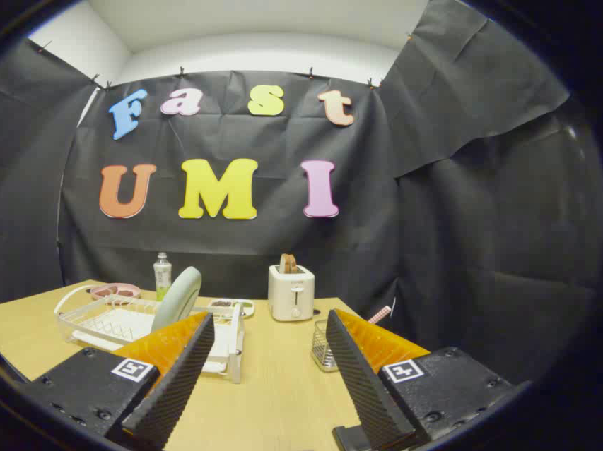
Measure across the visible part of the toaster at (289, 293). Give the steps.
Physical span ≈ 13.4 cm
Opposite edges: (268, 293), (313, 293)
Span in pixels = 313 - 268 = 45 px
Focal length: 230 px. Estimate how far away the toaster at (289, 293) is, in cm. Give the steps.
Distance from the camera = focal length * physical span / span in pixels = 230 * 13.4 / 45 = 68.5 cm
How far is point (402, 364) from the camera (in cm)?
6.1
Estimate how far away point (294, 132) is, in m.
1.04
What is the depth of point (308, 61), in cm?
110.9
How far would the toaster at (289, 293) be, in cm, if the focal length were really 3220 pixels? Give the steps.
Distance from the camera = focal length * physical span / span in pixels = 3220 * 13.4 / 45 = 958.8 cm
